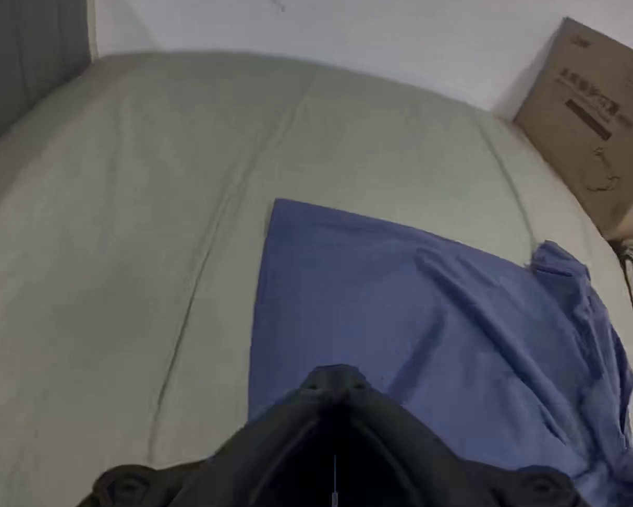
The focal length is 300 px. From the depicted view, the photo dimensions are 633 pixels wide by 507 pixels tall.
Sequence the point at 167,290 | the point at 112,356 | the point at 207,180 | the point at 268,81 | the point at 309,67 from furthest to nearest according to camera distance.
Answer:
the point at 309,67, the point at 268,81, the point at 207,180, the point at 167,290, the point at 112,356

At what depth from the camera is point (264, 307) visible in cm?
27.4

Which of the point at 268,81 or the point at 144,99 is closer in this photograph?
the point at 144,99

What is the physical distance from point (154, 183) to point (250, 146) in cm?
15.4

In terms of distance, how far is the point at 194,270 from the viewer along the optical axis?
282 millimetres

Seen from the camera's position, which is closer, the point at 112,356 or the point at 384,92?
the point at 112,356

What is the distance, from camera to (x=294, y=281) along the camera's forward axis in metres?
0.298

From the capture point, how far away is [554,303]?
34.7 cm

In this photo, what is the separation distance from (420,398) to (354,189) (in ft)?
0.925

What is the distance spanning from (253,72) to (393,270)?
0.598 meters

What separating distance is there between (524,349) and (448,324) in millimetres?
107

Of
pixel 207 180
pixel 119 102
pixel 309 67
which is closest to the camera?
pixel 207 180

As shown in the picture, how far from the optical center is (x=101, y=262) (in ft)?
0.858

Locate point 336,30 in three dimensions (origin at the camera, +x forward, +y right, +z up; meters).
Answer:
(0.686, 0.048, 0.633)

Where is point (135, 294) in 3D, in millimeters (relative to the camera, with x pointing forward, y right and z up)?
(252, -174, -41)

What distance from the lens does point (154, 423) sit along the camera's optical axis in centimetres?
19.1

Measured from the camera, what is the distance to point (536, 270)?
0.383 meters

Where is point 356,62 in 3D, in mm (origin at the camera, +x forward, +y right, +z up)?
(765, 114, 574)

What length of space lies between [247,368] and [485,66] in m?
1.071

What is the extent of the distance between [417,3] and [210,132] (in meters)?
0.702

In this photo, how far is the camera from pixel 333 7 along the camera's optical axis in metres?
0.629

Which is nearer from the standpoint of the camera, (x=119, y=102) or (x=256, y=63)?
(x=119, y=102)

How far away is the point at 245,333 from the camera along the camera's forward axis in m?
0.255
